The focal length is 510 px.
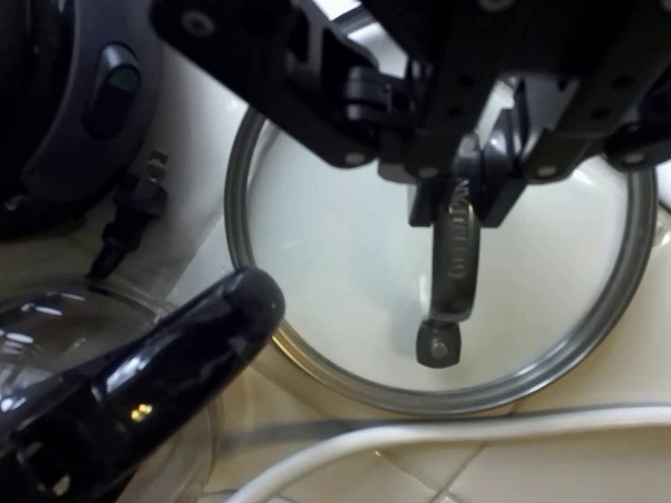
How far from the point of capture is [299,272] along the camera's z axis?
207 millimetres

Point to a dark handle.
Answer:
(455,265)

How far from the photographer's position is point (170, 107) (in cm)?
21.7

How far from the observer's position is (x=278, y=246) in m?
0.207

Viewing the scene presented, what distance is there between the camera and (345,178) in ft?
0.662

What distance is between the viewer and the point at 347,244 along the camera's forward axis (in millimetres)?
205

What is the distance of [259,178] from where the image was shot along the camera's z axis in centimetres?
20.7

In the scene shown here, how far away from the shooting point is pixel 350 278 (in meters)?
0.205

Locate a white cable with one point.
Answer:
(539, 423)

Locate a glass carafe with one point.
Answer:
(43, 357)
